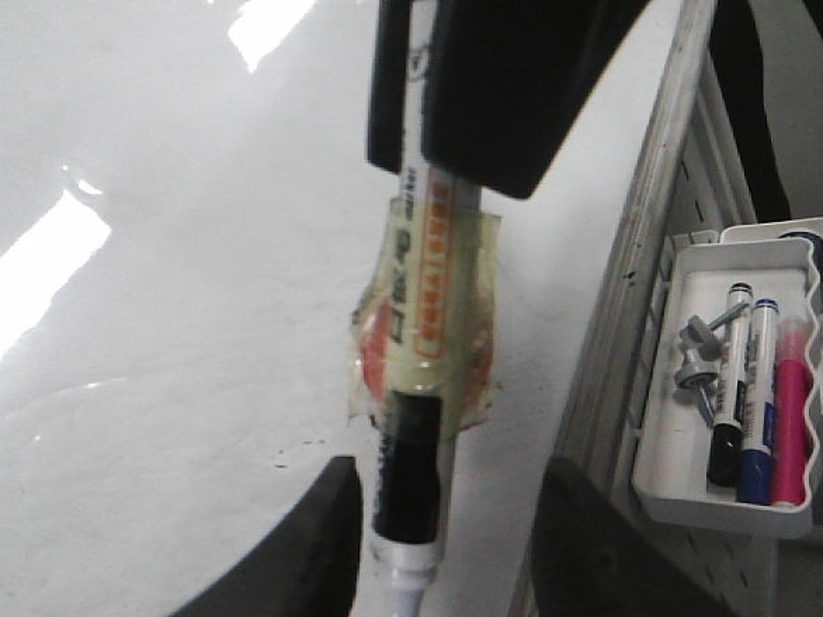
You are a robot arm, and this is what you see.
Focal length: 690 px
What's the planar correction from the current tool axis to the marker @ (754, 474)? 164 millimetres right, 138 millimetres down
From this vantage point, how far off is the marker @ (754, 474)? Approx. 367 millimetres
